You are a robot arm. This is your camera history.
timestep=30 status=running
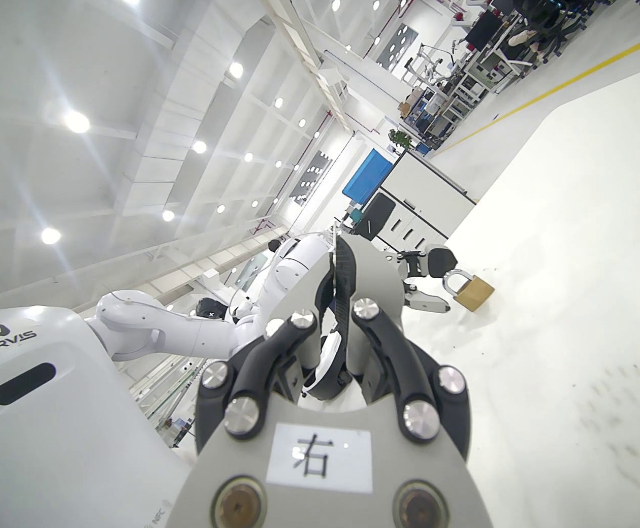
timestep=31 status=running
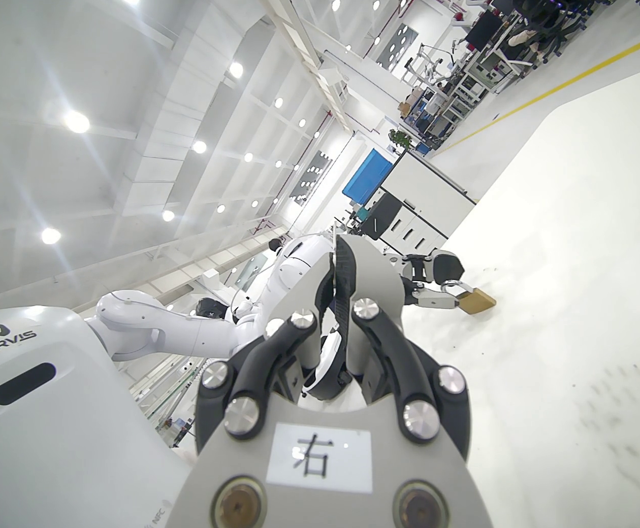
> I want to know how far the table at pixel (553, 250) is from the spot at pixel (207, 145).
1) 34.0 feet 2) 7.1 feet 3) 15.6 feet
3
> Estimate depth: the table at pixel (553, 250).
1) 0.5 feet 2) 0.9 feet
2
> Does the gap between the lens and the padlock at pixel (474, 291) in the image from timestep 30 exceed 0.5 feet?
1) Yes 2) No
1
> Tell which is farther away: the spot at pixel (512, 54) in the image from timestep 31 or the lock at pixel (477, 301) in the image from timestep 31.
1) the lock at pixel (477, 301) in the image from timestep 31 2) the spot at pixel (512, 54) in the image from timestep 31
2
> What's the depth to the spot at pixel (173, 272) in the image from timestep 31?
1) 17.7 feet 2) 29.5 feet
1
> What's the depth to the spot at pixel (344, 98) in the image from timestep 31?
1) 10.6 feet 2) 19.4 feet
2
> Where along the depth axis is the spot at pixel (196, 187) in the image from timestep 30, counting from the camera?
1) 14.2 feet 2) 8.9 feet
1
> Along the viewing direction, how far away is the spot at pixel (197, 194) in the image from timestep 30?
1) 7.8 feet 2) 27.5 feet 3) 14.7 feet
3
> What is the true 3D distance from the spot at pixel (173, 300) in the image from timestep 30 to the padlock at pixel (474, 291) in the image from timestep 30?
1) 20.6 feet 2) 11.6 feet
1
